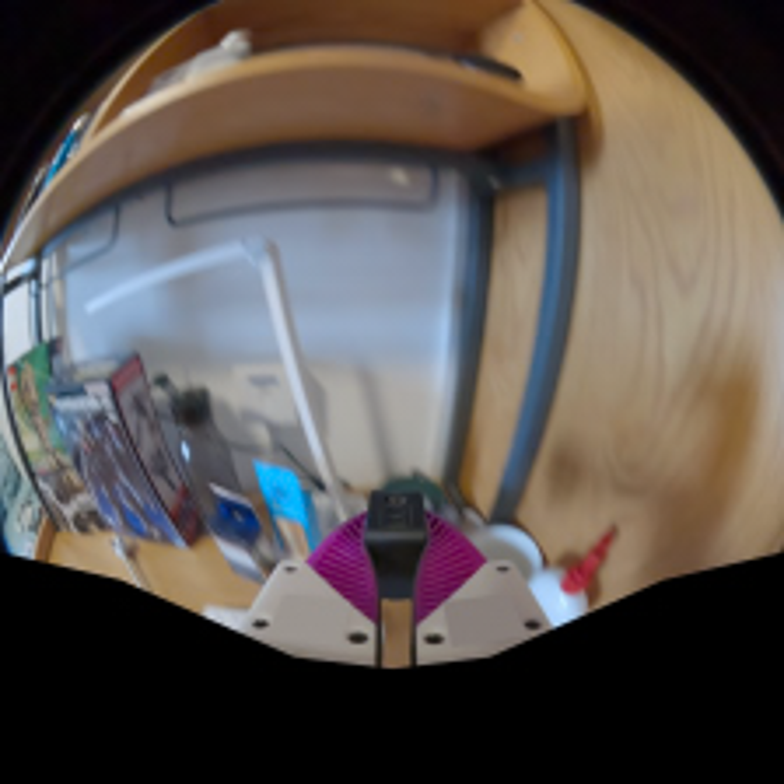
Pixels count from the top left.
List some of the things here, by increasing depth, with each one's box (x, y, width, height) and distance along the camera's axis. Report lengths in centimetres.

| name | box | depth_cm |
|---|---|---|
| white bottle with red nozzle | [528, 525, 88, 101] | 19.7 |
| white desk lamp | [84, 238, 262, 350] | 25.3 |
| dark bottle | [154, 374, 88, 148] | 30.8 |
| book | [84, 354, 119, 188] | 32.4 |
| white bowl | [466, 522, 76, 59] | 33.9 |

